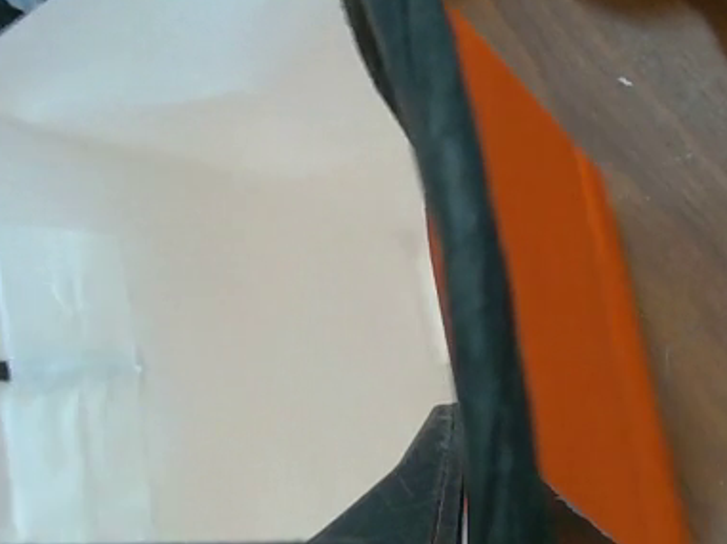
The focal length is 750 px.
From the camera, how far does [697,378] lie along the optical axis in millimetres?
370

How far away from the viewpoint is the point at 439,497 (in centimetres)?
9.3

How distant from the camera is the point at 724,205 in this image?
374 mm

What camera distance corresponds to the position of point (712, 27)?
38.9 cm

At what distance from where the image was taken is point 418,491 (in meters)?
0.096

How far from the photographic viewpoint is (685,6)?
1.302ft

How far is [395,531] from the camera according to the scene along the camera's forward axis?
83mm

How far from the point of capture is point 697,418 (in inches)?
14.46

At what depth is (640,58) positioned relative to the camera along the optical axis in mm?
405
